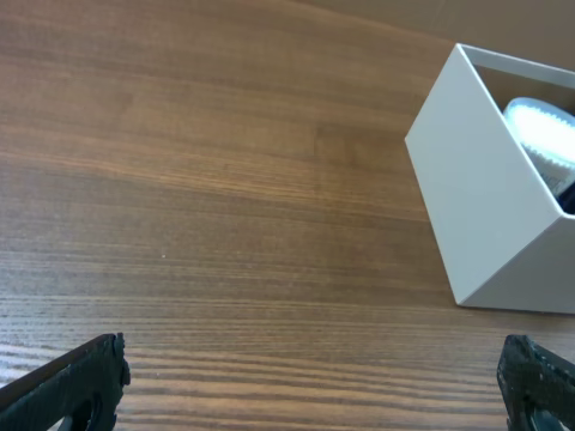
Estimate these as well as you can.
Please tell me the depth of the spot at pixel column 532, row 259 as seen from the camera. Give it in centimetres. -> 21.5 centimetres
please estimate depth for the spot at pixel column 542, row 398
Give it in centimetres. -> 7.4 centimetres
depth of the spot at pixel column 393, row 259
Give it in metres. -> 0.281 metres
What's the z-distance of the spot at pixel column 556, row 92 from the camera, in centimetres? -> 32.9 centimetres
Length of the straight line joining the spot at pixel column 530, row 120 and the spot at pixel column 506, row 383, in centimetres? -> 26.8 centimetres
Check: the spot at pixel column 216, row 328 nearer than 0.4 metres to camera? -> Yes
